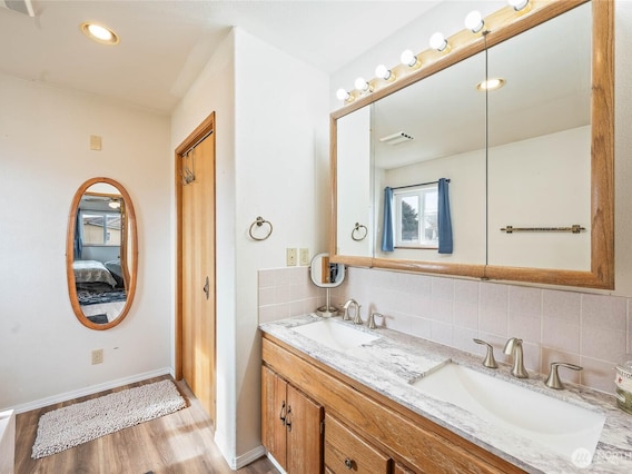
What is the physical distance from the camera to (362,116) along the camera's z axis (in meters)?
1.67

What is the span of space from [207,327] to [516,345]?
184cm

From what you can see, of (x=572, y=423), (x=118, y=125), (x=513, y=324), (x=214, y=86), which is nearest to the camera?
(x=572, y=423)

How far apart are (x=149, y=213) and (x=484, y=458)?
9.33ft

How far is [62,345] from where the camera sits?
2.26 metres

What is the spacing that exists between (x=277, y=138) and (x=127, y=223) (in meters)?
1.69

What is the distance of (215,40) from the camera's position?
1.70m

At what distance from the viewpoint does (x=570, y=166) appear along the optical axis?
947 mm

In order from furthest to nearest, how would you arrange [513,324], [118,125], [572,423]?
1. [118,125]
2. [513,324]
3. [572,423]

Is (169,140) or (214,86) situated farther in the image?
(169,140)

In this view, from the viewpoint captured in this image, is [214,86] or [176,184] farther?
[176,184]

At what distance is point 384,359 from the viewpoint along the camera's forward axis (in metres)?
1.20

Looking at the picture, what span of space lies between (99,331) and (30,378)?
19.4 inches

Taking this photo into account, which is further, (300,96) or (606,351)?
(300,96)

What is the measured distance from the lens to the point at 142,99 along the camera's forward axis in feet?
7.95

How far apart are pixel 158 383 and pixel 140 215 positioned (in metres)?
1.50

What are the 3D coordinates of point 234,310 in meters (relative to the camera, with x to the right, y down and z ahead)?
(-0.46, 0.41, 1.59)

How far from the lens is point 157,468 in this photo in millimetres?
1624

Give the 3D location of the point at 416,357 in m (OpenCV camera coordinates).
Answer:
(0.43, 0.52, 1.22)

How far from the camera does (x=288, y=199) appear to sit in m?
1.80

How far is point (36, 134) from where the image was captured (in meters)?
2.15

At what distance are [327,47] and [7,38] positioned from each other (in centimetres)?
187

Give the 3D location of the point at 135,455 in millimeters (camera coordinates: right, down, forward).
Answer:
(-1087, 1314, 1717)
